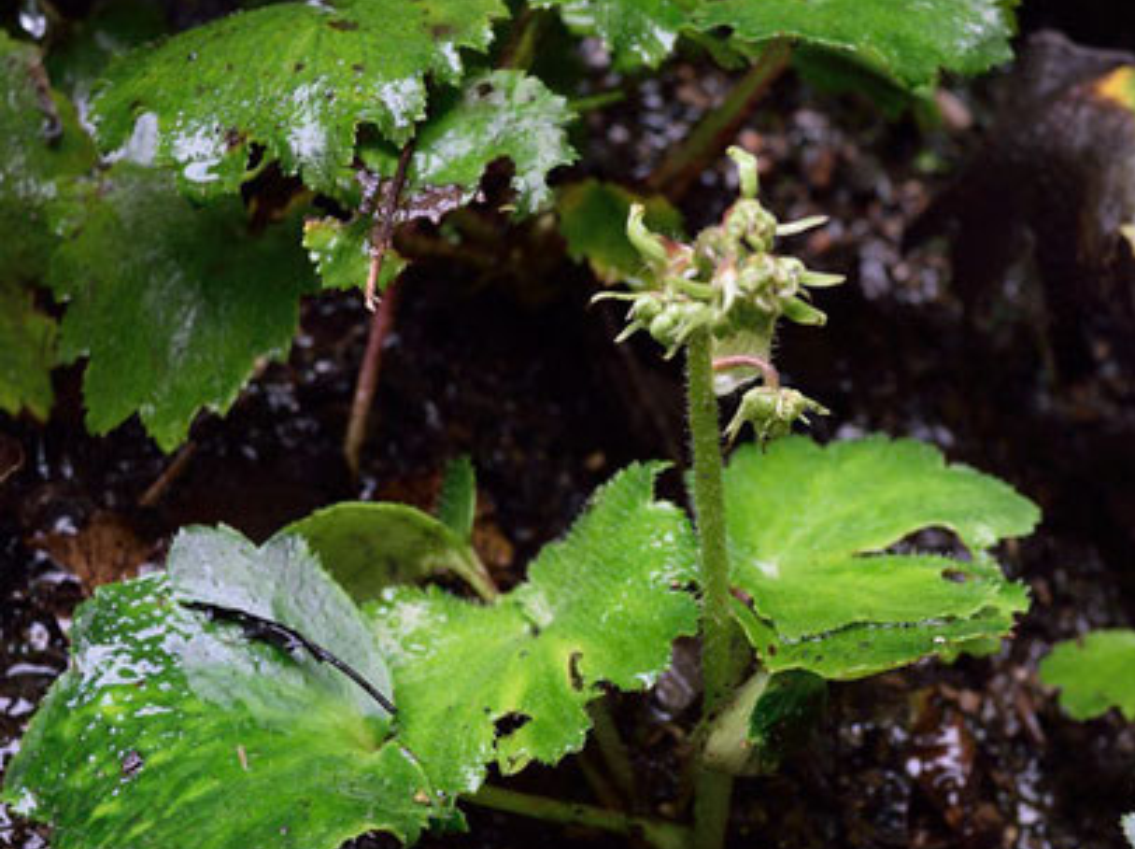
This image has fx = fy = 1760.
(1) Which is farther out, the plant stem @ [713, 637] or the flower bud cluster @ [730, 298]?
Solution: plant stem
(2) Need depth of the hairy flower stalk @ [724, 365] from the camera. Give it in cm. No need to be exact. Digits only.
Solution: 26
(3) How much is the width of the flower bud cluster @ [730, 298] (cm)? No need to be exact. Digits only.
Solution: 4
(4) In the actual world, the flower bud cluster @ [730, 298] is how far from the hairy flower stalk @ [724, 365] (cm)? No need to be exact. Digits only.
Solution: 2
